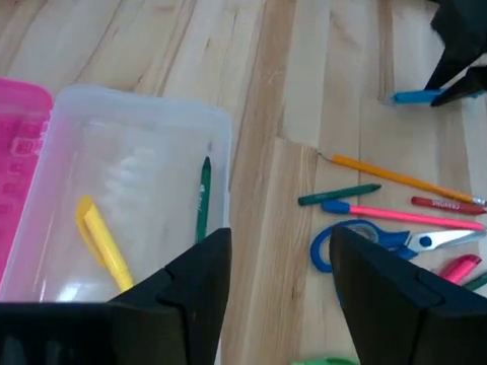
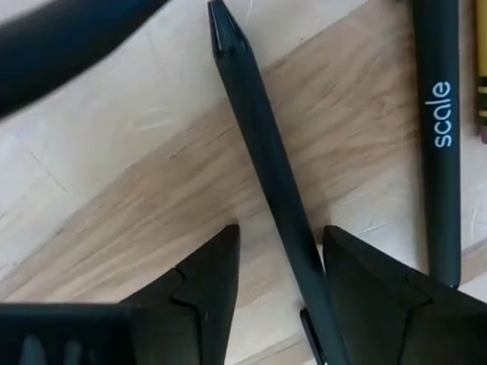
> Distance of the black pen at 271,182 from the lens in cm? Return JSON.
{"answer_cm": 9.4}
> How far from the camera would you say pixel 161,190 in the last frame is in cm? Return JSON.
{"answer_cm": 9.9}
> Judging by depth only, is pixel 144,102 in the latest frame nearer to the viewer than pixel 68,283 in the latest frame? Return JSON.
{"answer": true}
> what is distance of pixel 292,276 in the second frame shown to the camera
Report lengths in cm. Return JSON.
{"answer_cm": 11.3}
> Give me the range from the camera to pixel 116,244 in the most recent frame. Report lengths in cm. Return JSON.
{"answer_cm": 10.7}
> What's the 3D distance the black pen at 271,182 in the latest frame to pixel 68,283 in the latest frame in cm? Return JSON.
{"answer_cm": 7.9}
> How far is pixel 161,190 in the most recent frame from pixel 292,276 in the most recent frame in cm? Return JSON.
{"answer_cm": 5.3}
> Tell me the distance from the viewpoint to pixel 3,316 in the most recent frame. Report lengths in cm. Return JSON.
{"answer_cm": 3.5}
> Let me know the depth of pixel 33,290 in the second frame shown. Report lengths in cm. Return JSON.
{"answer_cm": 11.5}
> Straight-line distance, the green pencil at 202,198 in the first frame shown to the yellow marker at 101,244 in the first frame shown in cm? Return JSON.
{"answer_cm": 8.2}
